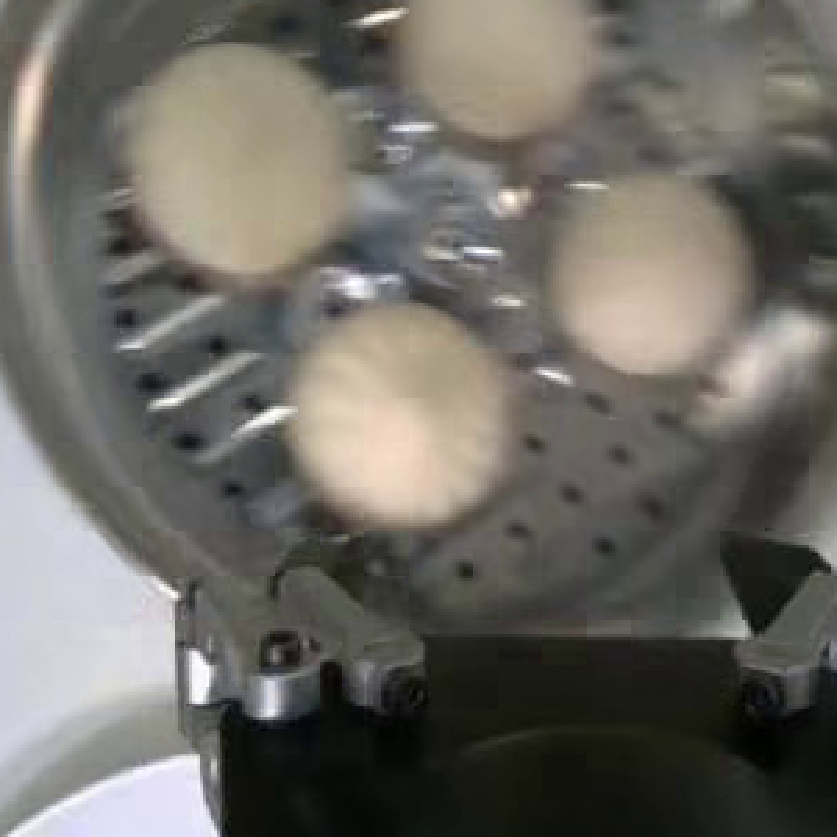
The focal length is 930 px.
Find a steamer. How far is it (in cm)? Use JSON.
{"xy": [805, 154], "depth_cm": 33.6}
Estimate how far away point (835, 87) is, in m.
0.326
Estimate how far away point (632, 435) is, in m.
0.351
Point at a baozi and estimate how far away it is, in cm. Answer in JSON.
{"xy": [401, 412], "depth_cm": 30.9}
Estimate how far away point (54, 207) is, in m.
0.299
